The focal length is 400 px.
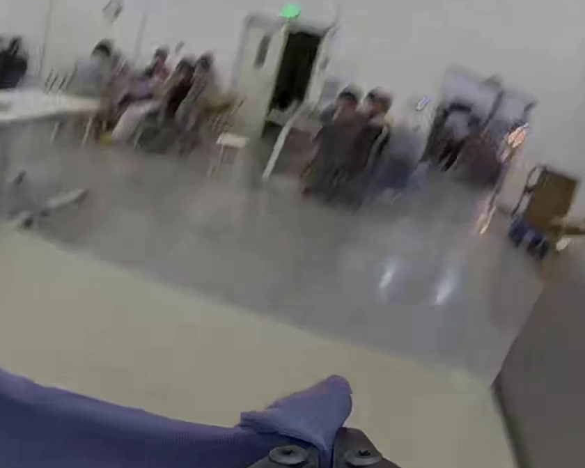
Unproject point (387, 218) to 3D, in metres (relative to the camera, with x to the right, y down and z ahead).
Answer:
(1.115, -0.192, 4.567)

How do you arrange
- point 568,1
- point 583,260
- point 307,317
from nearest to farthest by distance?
point 583,260, point 307,317, point 568,1

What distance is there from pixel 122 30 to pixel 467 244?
6.984 m

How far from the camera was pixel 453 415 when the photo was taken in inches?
37.90

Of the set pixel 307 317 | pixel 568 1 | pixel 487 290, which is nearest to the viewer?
pixel 307 317

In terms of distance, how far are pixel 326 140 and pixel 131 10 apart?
525.8 cm

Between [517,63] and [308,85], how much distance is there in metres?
3.641

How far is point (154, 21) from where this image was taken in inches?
251.89

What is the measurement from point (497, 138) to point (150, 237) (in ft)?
19.691

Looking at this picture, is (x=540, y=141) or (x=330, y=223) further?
(x=540, y=141)

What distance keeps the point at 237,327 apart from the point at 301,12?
633.5cm

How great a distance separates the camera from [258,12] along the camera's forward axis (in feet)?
20.193

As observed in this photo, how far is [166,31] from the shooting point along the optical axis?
6.438 metres

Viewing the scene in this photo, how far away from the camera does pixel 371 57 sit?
6138 mm

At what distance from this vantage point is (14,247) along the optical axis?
48.59 inches

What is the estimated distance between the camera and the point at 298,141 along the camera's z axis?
13.854 ft

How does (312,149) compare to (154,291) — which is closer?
(154,291)

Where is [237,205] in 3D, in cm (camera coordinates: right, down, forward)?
(-52.2, -27.8, 375.4)

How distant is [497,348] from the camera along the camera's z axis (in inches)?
94.13

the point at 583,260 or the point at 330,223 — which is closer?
the point at 583,260

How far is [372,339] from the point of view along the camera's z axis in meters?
2.207

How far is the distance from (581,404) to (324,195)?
3932 millimetres

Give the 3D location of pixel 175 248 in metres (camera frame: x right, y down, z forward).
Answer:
(-0.804, 0.096, 2.641)
